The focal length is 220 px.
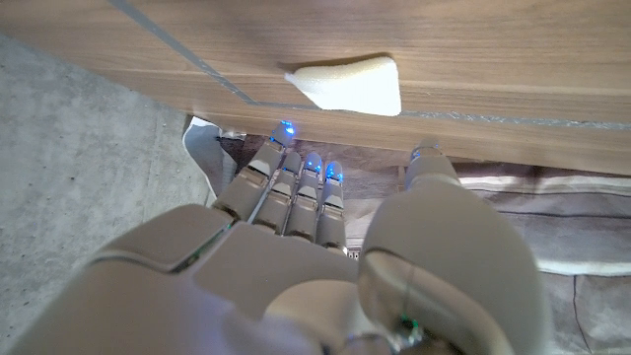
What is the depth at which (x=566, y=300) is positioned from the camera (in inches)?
18.79

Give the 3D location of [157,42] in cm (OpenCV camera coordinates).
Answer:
(-15.8, -12.8, 21.4)

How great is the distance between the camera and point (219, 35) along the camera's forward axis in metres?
0.187

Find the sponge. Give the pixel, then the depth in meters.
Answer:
(351, 84), 0.200 meters

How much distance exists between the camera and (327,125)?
0.410 meters

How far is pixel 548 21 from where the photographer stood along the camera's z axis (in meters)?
0.125

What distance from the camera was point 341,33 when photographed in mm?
161

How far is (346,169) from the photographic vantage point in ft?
1.783

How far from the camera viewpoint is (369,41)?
166 millimetres

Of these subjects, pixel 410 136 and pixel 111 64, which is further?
pixel 410 136

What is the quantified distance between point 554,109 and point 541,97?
0.040m

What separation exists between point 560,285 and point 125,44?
846 mm

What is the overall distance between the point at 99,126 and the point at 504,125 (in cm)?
60.3

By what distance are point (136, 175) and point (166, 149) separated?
0.253ft

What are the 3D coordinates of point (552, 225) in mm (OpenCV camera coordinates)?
(519, 83, 488)

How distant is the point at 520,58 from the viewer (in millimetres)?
158

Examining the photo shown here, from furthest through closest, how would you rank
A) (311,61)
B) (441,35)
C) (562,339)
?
(562,339), (311,61), (441,35)

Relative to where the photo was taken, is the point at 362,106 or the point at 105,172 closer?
the point at 362,106
